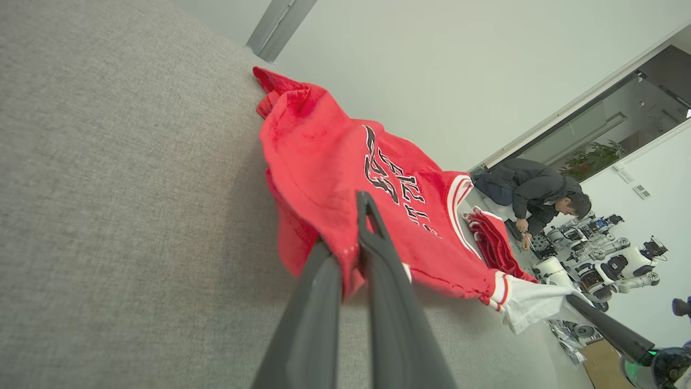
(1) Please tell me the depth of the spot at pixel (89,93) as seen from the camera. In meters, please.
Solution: 0.149 metres
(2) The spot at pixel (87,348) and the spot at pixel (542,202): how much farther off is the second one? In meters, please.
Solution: 2.421 metres
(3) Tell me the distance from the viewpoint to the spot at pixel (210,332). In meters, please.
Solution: 0.129 metres
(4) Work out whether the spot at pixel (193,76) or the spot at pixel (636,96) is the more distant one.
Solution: The spot at pixel (636,96)
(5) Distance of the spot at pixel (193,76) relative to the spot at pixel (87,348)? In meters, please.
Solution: 0.202 metres
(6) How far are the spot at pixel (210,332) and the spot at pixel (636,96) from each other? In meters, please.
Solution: 5.132 metres
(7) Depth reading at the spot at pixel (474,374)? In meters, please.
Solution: 0.271 metres
